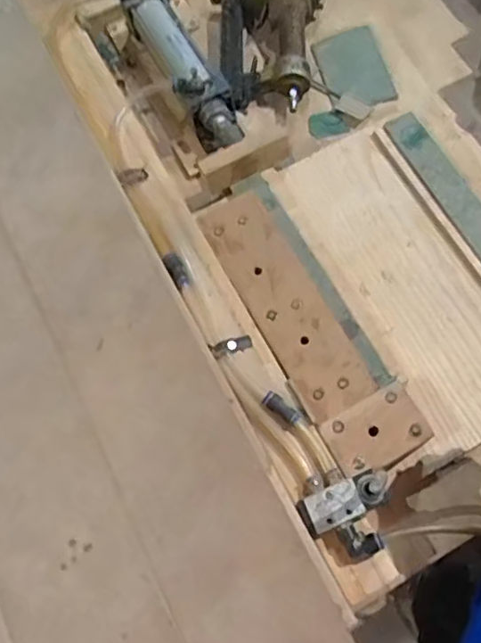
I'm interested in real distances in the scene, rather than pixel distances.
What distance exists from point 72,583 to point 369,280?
45.0 centimetres

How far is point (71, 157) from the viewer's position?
0.643 meters

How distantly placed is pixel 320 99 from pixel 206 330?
0.418m

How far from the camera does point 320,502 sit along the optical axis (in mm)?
539

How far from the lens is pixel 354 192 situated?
745 millimetres

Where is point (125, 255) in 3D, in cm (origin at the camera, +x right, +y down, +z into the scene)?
(-10.9, -6.5, 58.9)

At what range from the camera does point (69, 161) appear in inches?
25.27

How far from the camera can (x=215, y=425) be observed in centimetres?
52.3

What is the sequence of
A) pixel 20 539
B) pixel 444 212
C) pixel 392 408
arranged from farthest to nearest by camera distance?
1. pixel 444 212
2. pixel 392 408
3. pixel 20 539

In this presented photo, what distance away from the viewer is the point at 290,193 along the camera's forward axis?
2.471ft

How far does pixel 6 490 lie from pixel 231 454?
0.196 metres

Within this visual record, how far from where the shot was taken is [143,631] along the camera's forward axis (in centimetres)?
47.4

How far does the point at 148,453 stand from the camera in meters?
0.526

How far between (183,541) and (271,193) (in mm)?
442

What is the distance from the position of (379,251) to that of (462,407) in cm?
21.9

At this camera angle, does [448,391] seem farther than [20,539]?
Yes

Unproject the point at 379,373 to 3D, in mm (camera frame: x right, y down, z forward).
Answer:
(163, 60, 652)

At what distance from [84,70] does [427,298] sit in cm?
52.9

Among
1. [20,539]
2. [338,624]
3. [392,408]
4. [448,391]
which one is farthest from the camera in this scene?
[448,391]

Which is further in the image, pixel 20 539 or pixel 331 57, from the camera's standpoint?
pixel 331 57

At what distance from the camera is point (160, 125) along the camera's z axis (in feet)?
2.794

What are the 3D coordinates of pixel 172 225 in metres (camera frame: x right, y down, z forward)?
(-0.074, -0.111, 0.686)

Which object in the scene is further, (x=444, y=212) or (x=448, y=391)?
(x=444, y=212)
